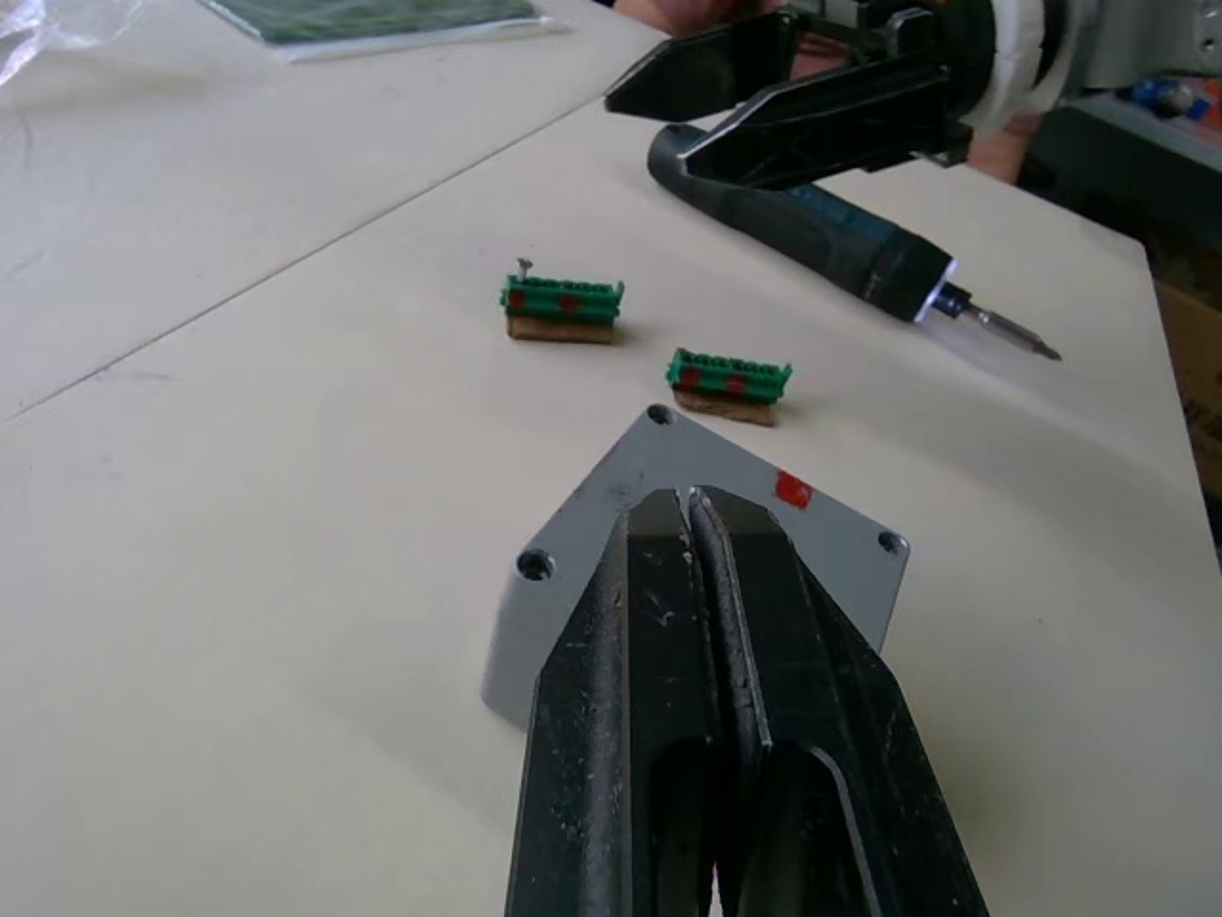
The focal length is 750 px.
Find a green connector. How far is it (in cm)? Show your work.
Pixel: (697, 373)
Edge pixels: (670, 368), (783, 386)
Apparent size = √((783 − 670)² + (386 − 368)²) = 114 px
Real size ≈ 4.6 cm
Depth = focal length × real size ÷ apparent size = 750 × 4.6 ÷ 114 = 30.3 cm
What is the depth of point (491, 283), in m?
0.30
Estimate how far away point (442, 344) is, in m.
0.27
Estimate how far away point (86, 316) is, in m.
0.23
